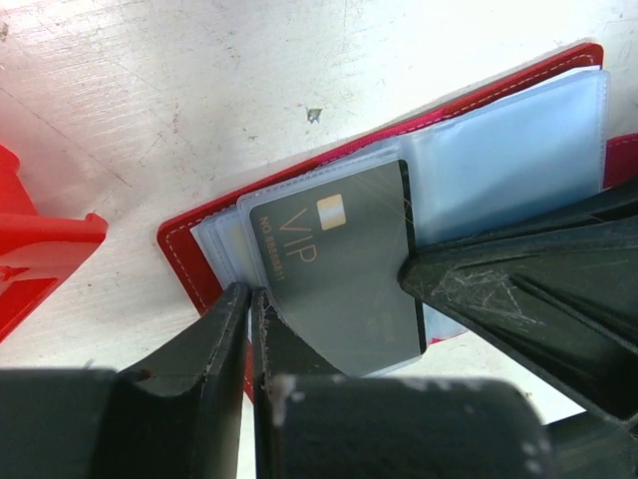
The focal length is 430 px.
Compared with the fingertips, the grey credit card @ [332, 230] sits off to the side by 2.8 cm right.
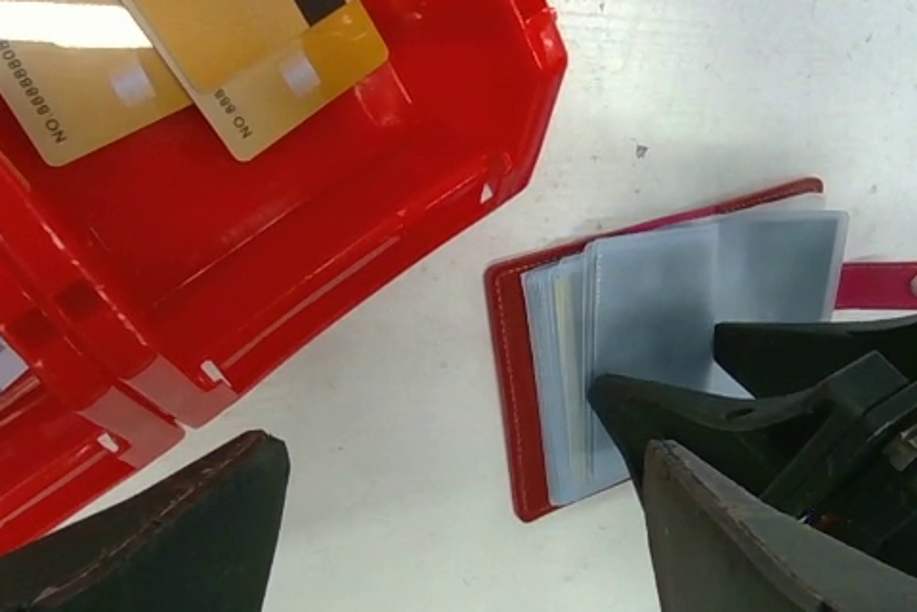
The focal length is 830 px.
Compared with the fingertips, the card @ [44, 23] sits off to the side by 10.1 cm left.
